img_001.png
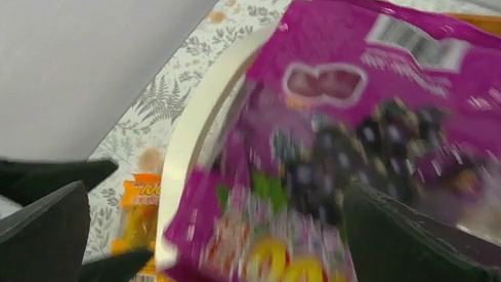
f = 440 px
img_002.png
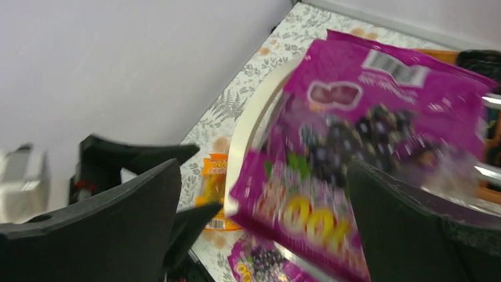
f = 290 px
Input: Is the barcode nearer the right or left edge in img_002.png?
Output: right
